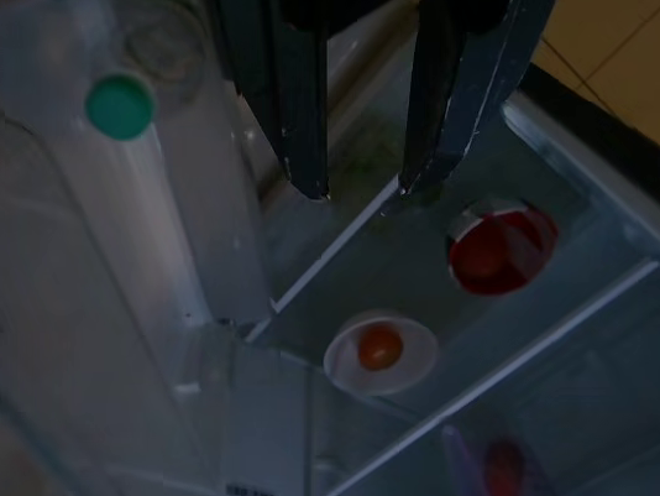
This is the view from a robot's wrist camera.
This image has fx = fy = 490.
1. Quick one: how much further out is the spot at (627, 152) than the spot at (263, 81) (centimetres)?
22.2 cm
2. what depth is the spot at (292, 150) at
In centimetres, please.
8.9 cm
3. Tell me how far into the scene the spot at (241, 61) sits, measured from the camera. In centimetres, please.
7.3 cm
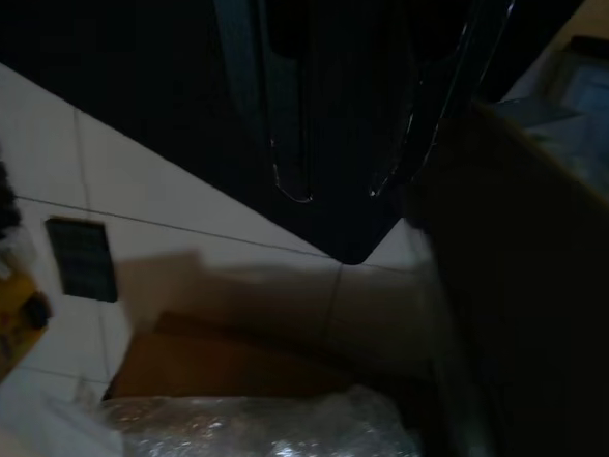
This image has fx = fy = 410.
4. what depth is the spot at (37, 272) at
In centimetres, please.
96.5 cm
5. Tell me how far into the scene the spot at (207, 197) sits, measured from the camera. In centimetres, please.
83.8 cm
